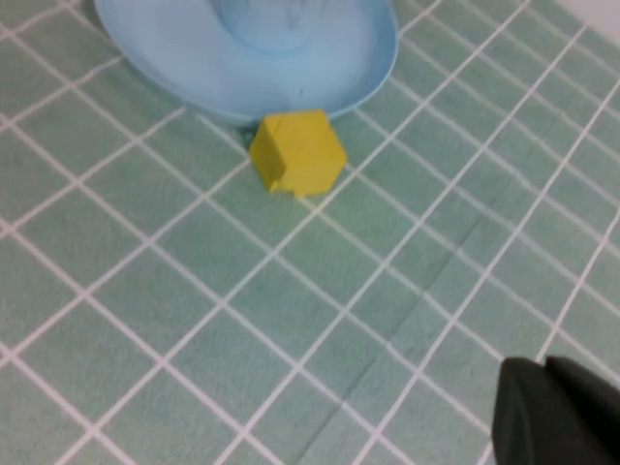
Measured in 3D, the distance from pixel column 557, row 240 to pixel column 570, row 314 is 0.049 metres.
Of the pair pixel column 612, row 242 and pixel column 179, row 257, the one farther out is pixel column 612, row 242.
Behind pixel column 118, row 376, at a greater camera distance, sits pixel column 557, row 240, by 0.105 metres.
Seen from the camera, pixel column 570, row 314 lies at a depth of 0.339 metres.
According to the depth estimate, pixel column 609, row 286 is 0.357 metres from the camera.
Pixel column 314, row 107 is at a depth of 0.358 metres.
